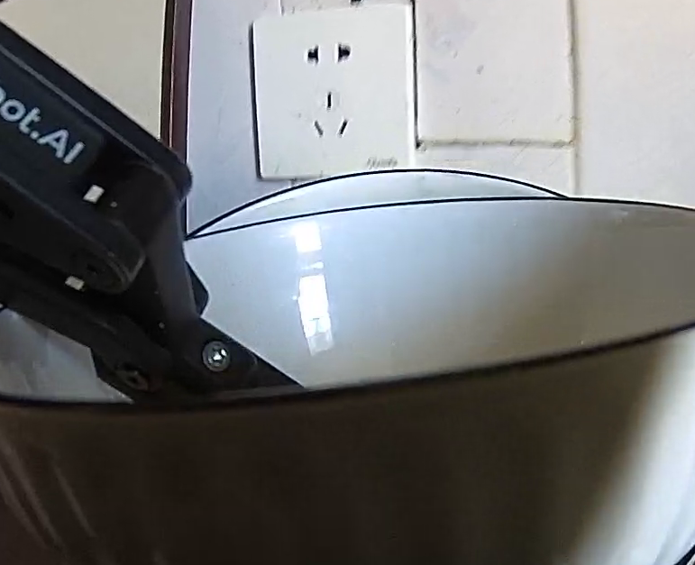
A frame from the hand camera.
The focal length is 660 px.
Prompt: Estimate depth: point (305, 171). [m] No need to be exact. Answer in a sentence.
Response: Point (305, 171) is at a depth of 0.36 m.

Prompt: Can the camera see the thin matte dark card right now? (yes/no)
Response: No.

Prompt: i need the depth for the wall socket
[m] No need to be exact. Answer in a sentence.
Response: From the lens, the wall socket is about 0.34 m away.

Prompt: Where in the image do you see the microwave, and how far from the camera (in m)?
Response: I can't tell, because I don't see any microwave.

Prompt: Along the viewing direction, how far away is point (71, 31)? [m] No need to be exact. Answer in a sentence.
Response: The z-distance from the camera to point (71, 31) is 0.38 m.

